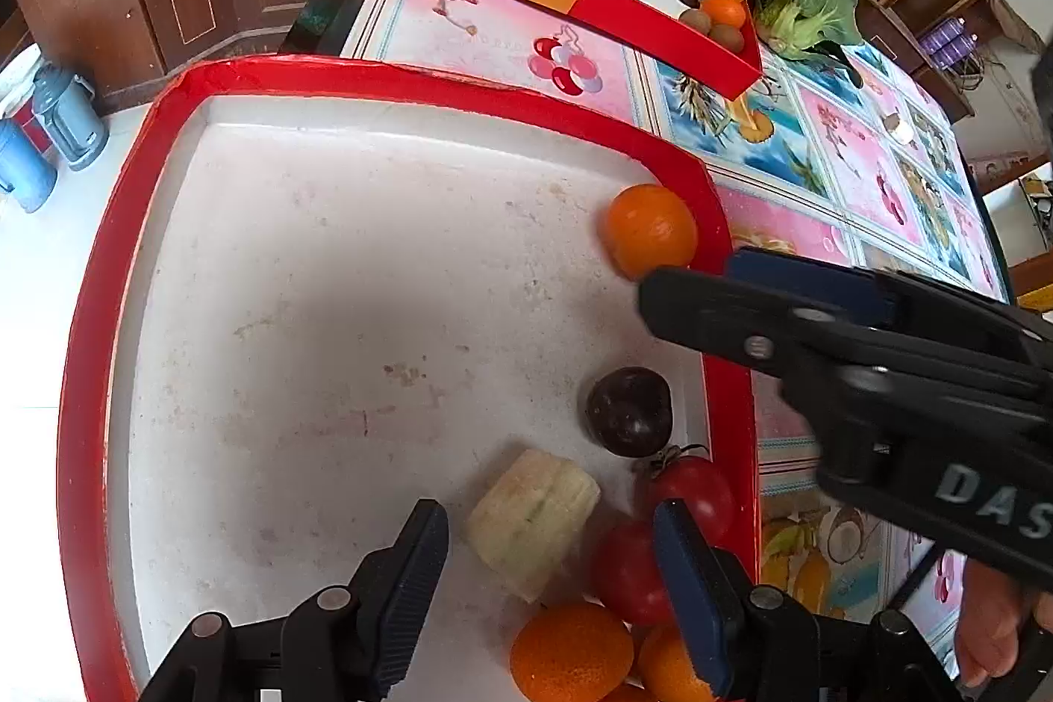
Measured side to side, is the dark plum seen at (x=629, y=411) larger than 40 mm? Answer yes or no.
no
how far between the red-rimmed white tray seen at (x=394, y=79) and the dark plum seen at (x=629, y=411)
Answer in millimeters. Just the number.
131
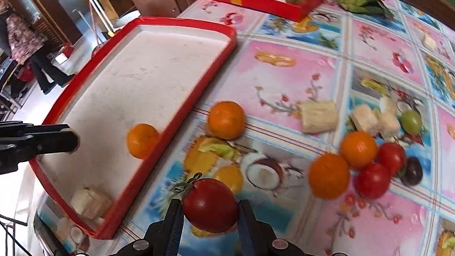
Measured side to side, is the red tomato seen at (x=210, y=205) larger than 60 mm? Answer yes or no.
no
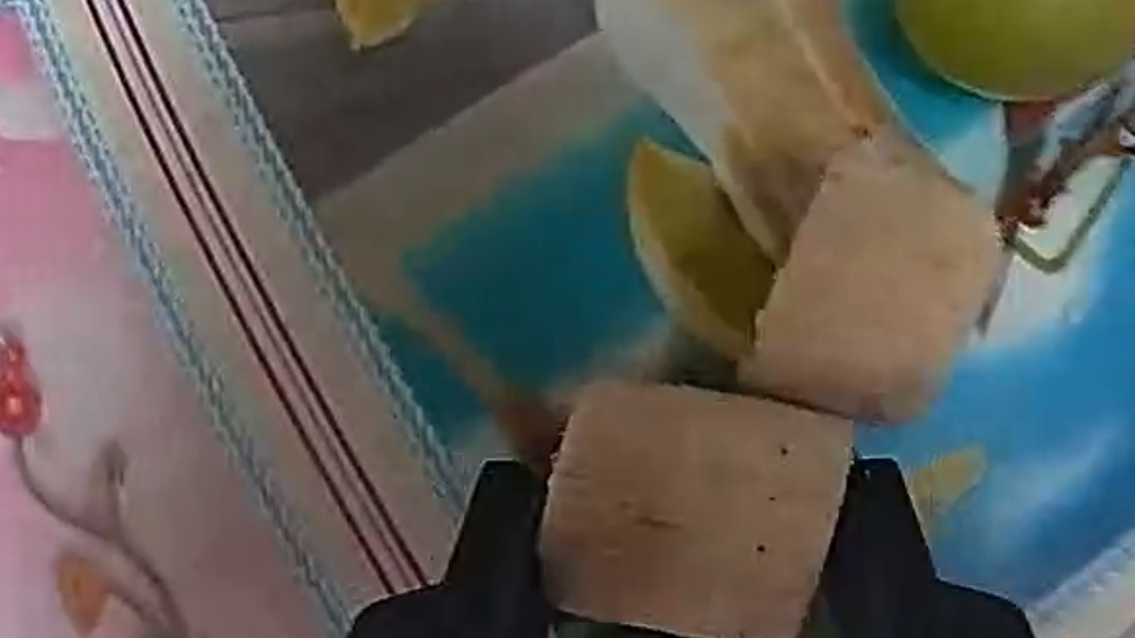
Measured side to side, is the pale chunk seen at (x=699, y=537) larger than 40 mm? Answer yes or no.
no
